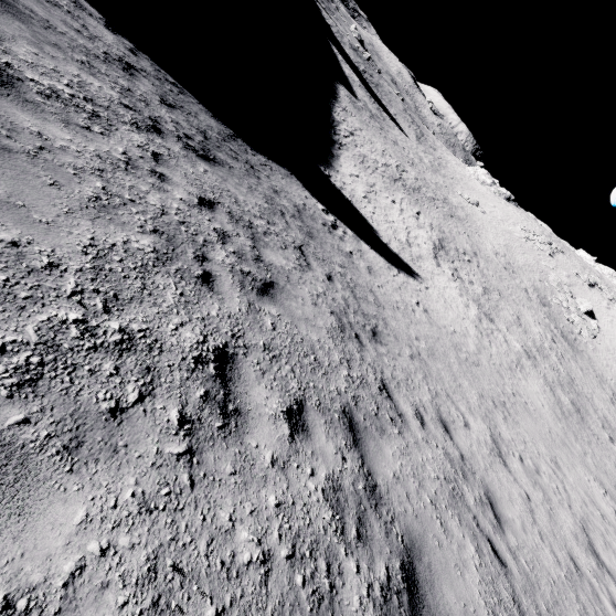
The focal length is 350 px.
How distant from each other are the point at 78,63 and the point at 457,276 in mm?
24691

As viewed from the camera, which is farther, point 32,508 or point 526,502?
point 526,502

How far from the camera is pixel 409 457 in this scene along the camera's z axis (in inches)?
215

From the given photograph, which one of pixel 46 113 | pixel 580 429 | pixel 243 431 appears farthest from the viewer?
pixel 580 429

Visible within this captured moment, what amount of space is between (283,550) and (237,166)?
31.5ft

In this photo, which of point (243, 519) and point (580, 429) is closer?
point (243, 519)

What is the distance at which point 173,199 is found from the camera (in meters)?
5.34

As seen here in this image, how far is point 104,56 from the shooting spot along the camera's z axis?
7235mm

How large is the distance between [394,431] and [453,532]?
1518mm

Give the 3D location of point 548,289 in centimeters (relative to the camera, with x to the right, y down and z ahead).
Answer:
(3076, -239, 4435)

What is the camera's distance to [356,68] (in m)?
58.1

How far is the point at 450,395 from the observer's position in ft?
33.6

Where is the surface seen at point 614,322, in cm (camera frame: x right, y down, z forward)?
(4102, 194, 4626)

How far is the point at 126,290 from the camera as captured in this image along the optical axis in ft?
10.7

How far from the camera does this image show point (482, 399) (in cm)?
1226

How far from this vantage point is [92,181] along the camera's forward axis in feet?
13.1

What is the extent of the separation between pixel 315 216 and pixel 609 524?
48.1 feet

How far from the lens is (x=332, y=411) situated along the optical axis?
4.68m

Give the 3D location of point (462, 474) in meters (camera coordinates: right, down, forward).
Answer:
(2.91, 3.12, 6.67)

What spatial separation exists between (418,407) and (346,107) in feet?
119

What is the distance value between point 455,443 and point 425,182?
130ft

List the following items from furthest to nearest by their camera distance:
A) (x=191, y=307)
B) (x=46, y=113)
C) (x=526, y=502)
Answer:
(x=526, y=502) > (x=46, y=113) > (x=191, y=307)

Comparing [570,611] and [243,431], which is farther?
[570,611]
